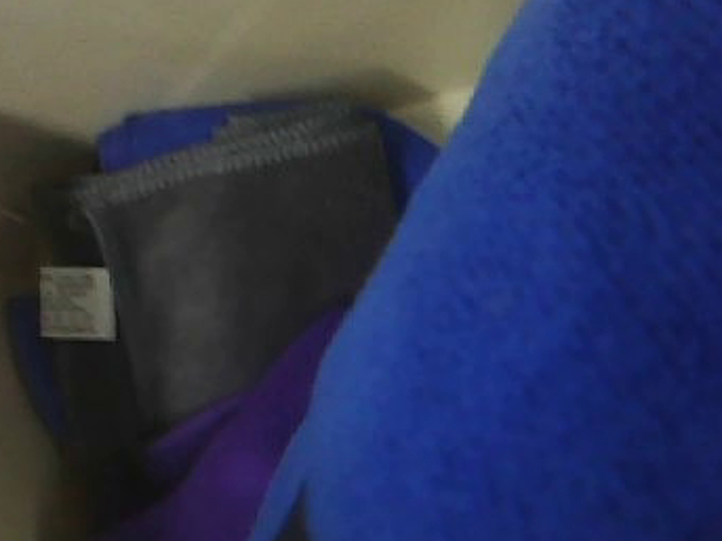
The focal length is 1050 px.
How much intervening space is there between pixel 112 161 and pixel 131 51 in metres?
0.045

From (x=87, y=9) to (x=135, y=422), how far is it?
5.42 inches

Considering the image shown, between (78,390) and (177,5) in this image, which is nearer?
(177,5)

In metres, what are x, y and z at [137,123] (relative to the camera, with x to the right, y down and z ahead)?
(-0.077, -0.051, 0.368)

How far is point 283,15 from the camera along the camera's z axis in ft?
1.096

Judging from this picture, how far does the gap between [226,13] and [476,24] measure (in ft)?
0.296

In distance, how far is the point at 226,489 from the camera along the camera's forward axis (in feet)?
1.084

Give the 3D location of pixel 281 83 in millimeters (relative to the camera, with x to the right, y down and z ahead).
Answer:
(-28, -67, 375)

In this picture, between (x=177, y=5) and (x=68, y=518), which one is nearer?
(x=177, y=5)

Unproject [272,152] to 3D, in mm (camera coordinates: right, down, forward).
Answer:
(-29, -39, 349)

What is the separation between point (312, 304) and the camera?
0.352 metres

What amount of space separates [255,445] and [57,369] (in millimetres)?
84

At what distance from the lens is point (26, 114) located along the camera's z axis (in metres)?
0.357

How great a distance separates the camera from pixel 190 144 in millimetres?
360

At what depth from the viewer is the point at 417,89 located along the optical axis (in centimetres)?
40.1

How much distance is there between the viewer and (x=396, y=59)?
1.238ft

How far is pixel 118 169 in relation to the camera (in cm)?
36.0

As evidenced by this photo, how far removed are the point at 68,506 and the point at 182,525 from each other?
0.063 meters

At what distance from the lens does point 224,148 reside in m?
0.350

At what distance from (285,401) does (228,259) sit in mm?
51
